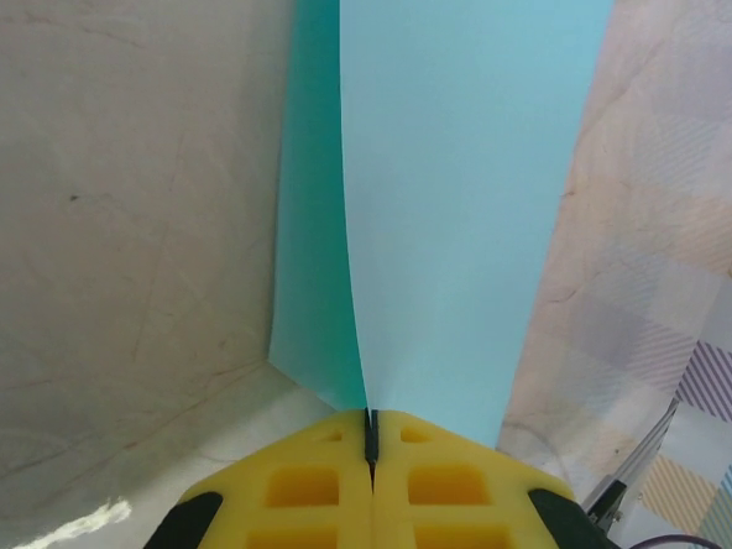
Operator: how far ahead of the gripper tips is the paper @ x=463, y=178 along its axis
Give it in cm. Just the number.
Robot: 4
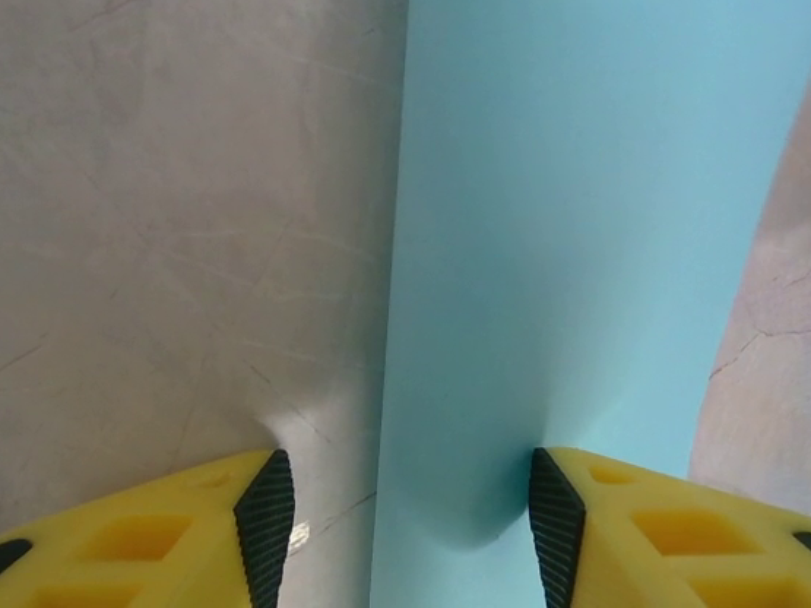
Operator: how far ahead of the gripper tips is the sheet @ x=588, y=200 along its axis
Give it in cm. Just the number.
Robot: 4
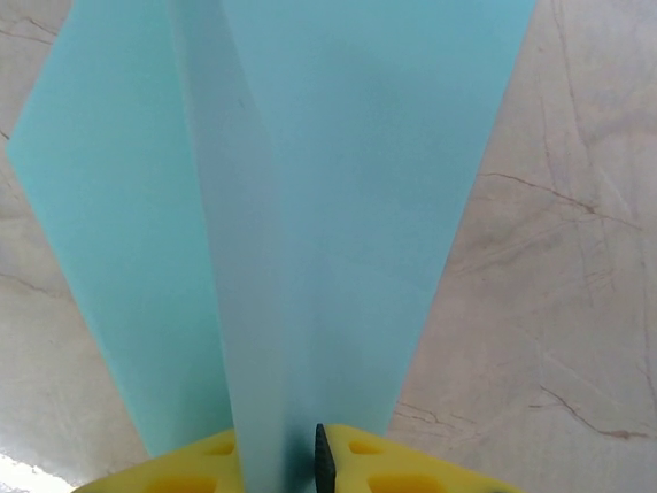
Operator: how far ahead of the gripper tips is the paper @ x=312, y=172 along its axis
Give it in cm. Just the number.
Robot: 3
